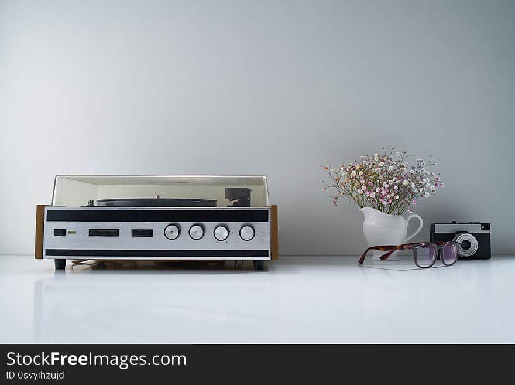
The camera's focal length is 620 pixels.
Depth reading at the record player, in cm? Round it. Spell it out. ninety-six centimetres
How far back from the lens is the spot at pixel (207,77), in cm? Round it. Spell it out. one hundred twenty-one centimetres
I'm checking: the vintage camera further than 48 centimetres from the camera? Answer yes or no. yes
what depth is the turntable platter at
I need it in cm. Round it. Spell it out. ninety-seven centimetres
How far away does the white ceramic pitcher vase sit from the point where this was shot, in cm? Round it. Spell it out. one hundred eight centimetres
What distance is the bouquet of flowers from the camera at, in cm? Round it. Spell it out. one hundred ten centimetres
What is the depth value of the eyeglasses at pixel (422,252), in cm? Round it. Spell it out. one hundred nine centimetres
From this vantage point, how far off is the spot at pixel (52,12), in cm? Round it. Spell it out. one hundred twenty-three centimetres
